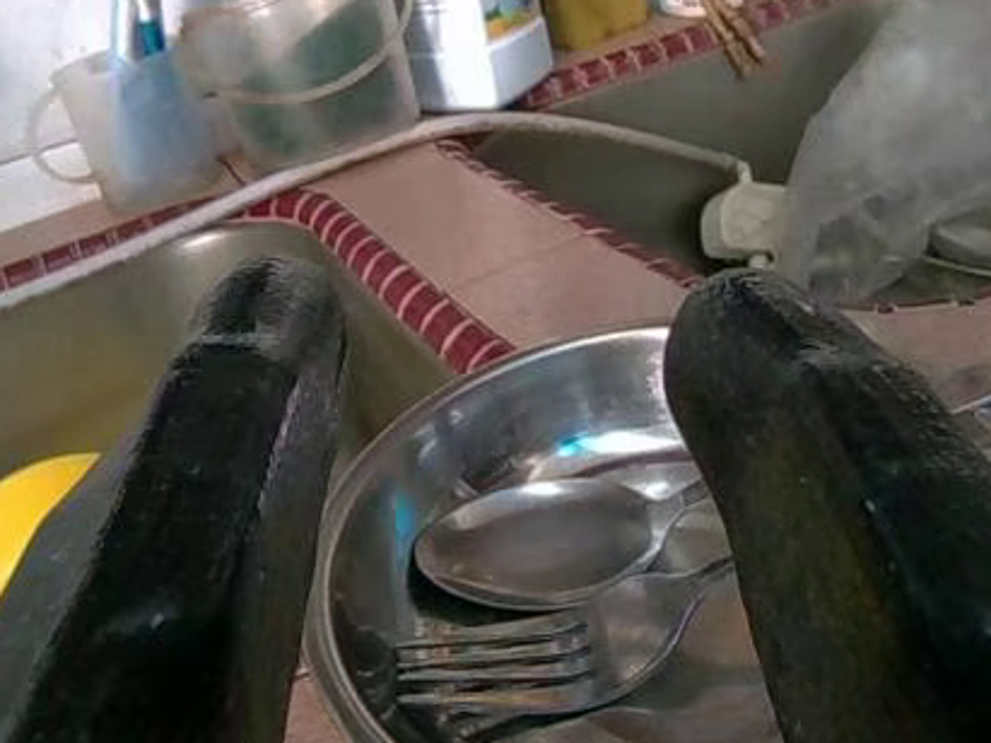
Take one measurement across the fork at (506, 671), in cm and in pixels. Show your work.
Real size: about 5.6 cm
Endpoints: (399, 701), (687, 622)
Size in the image = sqrt((687 - 399)^2 + (701 - 622)^2) = 299 px
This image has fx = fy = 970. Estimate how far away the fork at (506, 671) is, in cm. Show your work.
Depth = focal length * real size / size in the image = 970 * 5.6 / 299 = 18.2 cm
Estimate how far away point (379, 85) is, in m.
0.484
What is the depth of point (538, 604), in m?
0.194
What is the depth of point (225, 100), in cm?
48.2
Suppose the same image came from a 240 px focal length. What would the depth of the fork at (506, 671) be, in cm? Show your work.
Depth = focal length * real size / size in the image = 240 * 5.6 / 299 = 4.5 cm
